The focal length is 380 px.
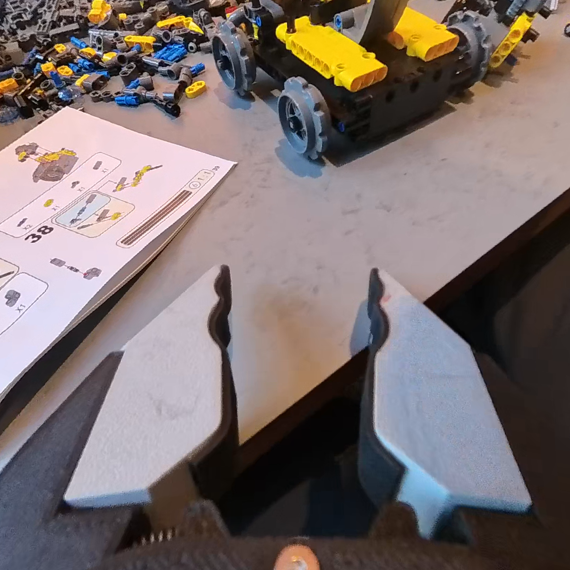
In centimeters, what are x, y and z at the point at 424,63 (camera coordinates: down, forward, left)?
(-11.8, 20.7, -7.6)

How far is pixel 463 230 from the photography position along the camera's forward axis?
0.18m

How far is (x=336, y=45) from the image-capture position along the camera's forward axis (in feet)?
0.68

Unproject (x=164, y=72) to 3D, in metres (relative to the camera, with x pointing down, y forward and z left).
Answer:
(-0.149, 0.281, 0.083)

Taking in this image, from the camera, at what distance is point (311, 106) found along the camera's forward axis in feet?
0.62

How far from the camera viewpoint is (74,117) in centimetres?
25.2

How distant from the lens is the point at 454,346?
9.1cm

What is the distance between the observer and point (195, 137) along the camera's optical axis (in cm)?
24.0

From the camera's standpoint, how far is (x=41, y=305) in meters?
0.16

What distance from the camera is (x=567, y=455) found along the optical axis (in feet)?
0.21

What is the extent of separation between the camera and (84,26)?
1.064 ft

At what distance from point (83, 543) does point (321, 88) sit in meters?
0.22

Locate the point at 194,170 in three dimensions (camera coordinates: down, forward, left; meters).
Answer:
(-0.063, 0.220, 0.049)

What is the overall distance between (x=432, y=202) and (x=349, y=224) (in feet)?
0.15
